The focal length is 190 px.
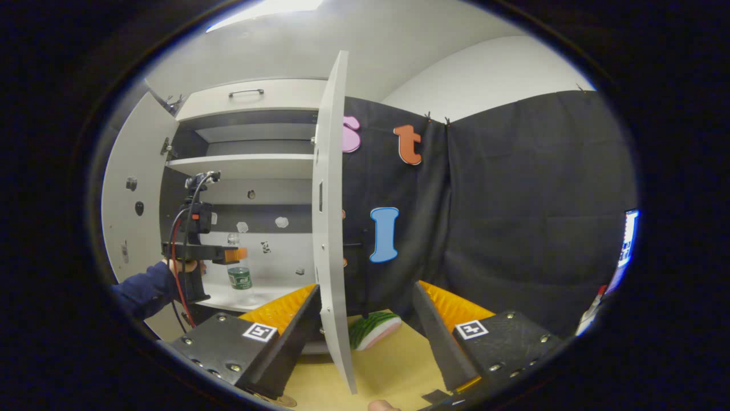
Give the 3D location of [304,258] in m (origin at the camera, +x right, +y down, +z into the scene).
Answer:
(-0.253, 0.230, 0.706)

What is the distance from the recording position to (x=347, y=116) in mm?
833

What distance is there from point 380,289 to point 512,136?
120.3 cm

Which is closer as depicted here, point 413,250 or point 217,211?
point 217,211

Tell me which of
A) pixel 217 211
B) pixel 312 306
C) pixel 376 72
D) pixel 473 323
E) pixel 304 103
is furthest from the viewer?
pixel 376 72

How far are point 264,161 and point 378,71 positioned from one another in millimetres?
2103

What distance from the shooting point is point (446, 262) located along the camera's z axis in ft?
3.37

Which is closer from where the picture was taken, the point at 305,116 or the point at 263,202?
the point at 305,116

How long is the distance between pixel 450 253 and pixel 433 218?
282 millimetres

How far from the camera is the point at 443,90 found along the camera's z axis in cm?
122.4

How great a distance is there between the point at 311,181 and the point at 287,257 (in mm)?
362

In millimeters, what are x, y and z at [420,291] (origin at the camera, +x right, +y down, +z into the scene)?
(43, 73, 127)

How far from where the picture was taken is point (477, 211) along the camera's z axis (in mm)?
874

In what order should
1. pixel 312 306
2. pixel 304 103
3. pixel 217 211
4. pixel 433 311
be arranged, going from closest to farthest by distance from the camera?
pixel 433 311
pixel 312 306
pixel 304 103
pixel 217 211

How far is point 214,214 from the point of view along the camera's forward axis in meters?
0.54

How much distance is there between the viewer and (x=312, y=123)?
1.657ft

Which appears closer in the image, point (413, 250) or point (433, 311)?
point (433, 311)

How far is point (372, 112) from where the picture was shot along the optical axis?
0.89 m

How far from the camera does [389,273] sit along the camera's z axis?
95.4 cm

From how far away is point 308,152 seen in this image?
26.24 inches

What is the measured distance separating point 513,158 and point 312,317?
104.2 cm

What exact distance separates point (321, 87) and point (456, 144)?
36.13 inches

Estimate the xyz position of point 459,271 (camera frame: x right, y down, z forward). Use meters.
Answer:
(0.557, 0.413, 0.929)
